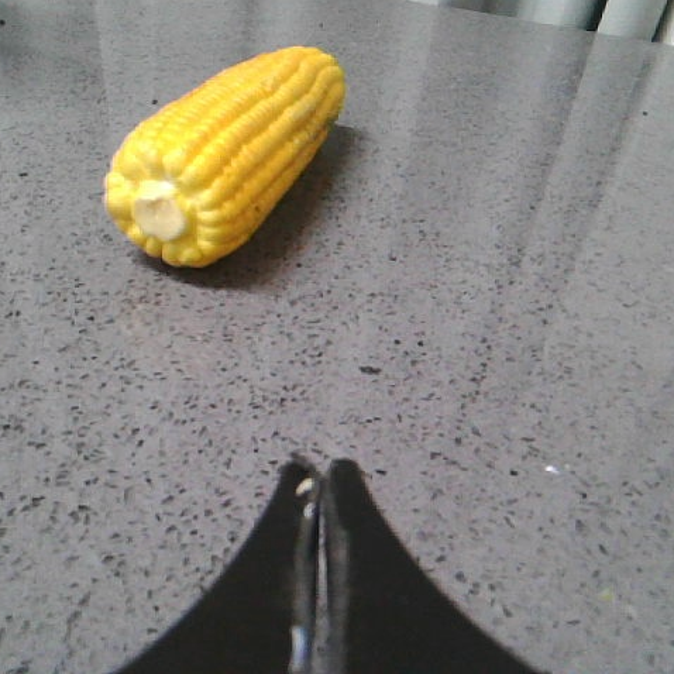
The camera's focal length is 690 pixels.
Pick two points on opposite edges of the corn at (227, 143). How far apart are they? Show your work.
Actual size ≈ 4.6 cm
Opposite edges: (181, 98), (280, 196)
Size in the image = √((280 - 181)² + (196 - 98)²) = 139 px
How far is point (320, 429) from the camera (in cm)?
18.3
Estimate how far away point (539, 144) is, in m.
0.364
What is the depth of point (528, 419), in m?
0.196
